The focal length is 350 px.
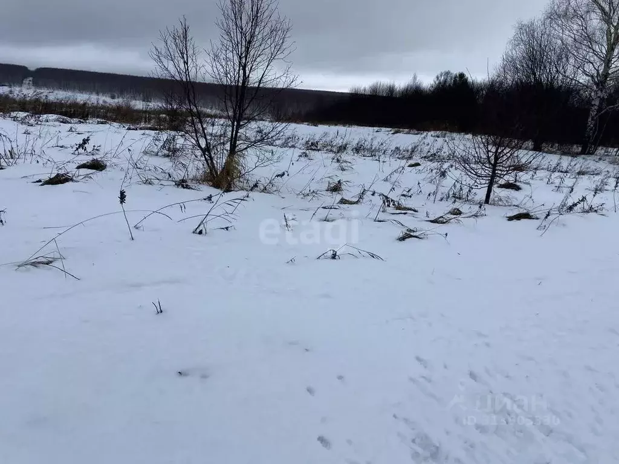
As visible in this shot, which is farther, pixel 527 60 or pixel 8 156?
pixel 527 60

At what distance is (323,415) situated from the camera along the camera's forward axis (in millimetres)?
1438

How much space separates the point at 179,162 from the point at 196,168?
1.48ft

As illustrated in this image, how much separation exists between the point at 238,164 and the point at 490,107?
399 cm

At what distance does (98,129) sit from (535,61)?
18538 mm

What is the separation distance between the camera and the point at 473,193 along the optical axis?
633cm

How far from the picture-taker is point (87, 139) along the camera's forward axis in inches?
225

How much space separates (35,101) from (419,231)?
1950 cm

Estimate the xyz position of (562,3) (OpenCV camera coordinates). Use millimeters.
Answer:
(10734, -9683, 14711)

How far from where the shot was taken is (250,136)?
20.6ft

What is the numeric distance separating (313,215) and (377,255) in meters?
1.17

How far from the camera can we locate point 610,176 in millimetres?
9758

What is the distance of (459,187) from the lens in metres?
7.01

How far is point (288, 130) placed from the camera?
17375 mm

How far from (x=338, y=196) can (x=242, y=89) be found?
7.36 ft

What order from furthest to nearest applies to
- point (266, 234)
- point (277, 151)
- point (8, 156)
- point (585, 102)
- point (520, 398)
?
point (585, 102) → point (277, 151) → point (8, 156) → point (266, 234) → point (520, 398)

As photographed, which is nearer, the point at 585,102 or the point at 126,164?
the point at 126,164

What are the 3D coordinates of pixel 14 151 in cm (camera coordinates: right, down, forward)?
(-488, -134, 574)

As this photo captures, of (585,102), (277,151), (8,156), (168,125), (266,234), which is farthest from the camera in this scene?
(585,102)

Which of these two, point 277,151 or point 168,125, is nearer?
point 168,125

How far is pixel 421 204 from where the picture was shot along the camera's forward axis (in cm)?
532

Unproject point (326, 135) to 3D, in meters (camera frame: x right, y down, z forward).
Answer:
(0.76, -4.43, 15.95)

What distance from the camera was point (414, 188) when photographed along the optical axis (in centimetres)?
668
